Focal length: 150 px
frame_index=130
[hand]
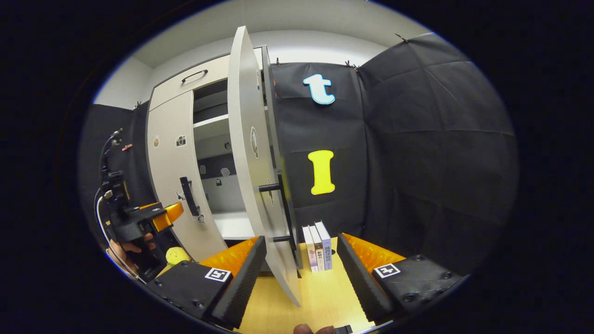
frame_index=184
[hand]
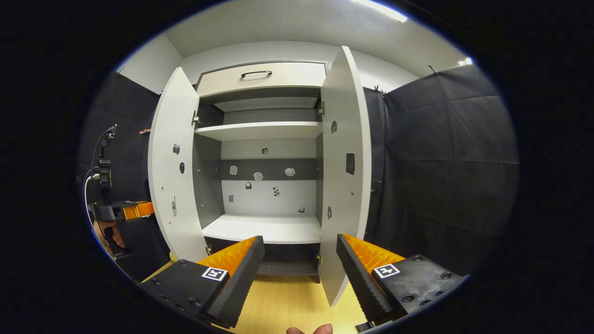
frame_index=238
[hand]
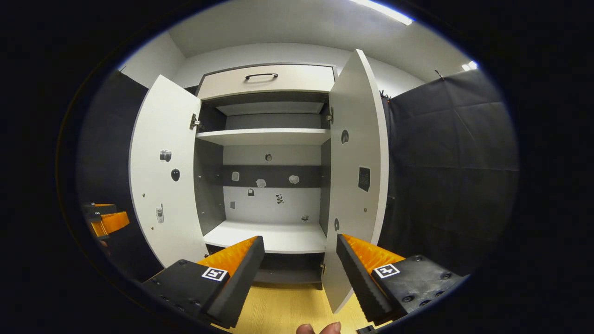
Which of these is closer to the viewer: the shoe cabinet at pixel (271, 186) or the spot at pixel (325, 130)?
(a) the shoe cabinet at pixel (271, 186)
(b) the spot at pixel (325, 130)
(b)
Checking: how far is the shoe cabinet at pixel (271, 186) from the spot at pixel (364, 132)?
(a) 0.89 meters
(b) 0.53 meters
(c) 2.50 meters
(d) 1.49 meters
(b)
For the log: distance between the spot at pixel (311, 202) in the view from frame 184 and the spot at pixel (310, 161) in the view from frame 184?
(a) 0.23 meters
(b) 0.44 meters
(a)
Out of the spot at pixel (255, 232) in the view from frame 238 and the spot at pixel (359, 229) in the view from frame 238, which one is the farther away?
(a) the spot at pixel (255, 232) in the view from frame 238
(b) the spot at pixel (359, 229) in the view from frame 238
(a)
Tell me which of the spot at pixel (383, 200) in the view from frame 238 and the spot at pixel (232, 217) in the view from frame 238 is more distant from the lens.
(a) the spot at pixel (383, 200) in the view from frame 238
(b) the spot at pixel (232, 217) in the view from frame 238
(b)
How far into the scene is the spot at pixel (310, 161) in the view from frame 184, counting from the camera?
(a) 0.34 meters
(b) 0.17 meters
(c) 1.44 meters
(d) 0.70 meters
(d)
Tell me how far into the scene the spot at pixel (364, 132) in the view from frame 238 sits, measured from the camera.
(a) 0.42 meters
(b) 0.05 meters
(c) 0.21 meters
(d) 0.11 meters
(c)
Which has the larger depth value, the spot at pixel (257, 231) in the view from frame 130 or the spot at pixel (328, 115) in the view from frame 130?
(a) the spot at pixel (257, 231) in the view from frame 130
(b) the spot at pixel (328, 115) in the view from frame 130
(b)
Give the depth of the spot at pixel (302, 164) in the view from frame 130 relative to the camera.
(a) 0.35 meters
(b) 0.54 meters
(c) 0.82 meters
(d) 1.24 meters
(c)
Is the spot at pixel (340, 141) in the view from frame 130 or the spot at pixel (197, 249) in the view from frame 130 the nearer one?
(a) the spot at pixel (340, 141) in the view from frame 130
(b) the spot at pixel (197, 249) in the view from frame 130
(b)
